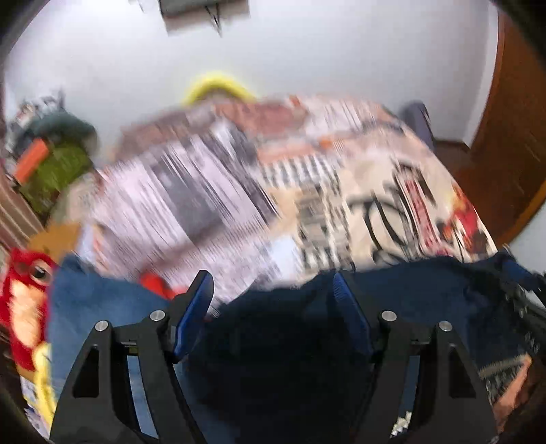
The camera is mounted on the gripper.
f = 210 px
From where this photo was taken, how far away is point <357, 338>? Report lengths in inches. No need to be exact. approximately 3in
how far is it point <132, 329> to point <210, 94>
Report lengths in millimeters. approximately 1085mm
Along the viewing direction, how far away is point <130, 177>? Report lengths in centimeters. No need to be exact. approximately 25cm
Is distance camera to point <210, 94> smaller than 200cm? yes
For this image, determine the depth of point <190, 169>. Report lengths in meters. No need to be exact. approximately 0.28m
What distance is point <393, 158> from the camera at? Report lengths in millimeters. approximately 284mm
